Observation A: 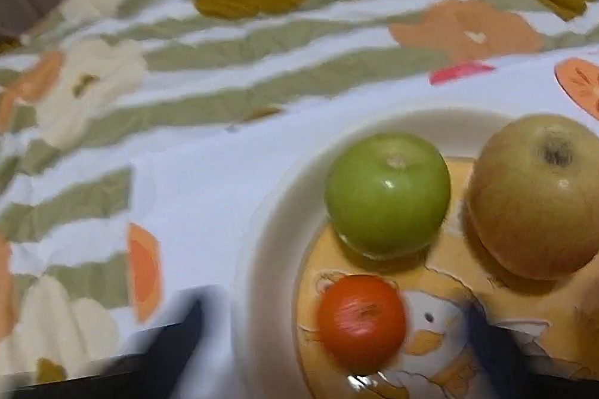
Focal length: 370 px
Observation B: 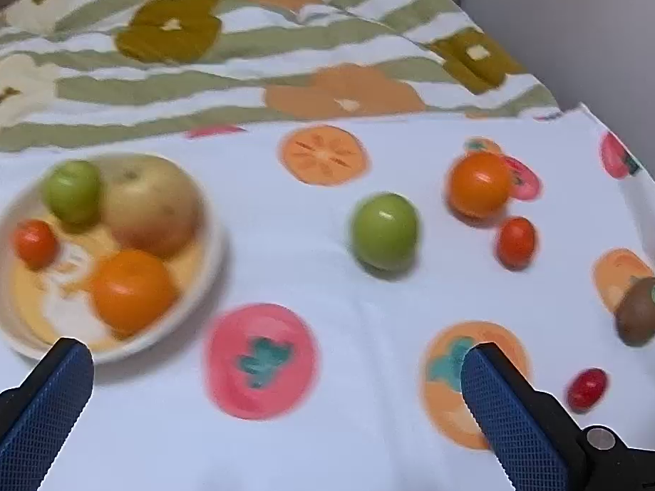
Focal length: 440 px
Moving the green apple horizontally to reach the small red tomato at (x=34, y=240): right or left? Left.
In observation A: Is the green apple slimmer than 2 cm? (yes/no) No.
